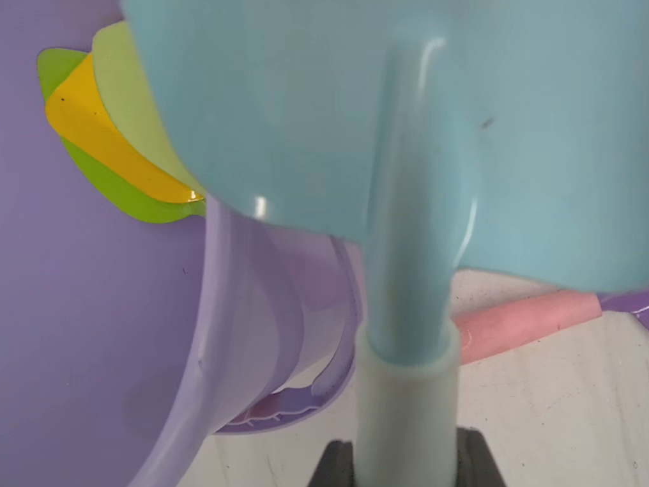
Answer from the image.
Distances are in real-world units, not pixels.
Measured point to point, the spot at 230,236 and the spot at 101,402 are 176 millimeters apart.
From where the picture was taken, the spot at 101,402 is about 244 millimeters away.
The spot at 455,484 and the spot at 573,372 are 183 millimeters apart.
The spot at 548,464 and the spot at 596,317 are 81 millimeters apart.
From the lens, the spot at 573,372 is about 219 millimeters away.
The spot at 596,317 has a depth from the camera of 212 millimeters.
